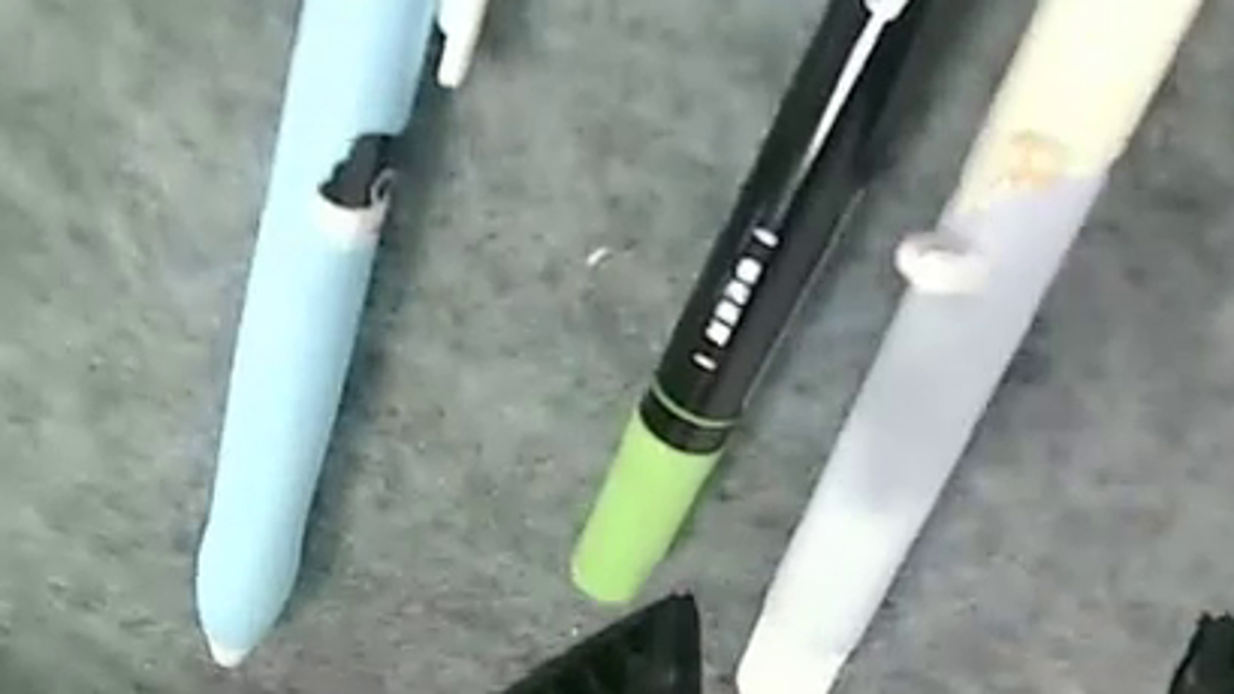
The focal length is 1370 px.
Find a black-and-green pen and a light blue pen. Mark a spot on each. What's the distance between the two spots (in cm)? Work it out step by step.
Black-and-green pen: pixel (776, 248), depth ≈ 13.9 cm
Light blue pen: pixel (354, 128), depth ≈ 13.1 cm
Difference across the image ≈ 4.2 cm
Depth difference = 13.9 - 13.1 = 0.8 cm
Distance = √(difference across the image² + depth difference²) = √(4.2² + 0.8²) = 4.3 cm
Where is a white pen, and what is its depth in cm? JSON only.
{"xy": [1033, 218], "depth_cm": 13.5}
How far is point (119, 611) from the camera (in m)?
0.181
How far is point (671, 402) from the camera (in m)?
0.150
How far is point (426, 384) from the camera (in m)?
0.154
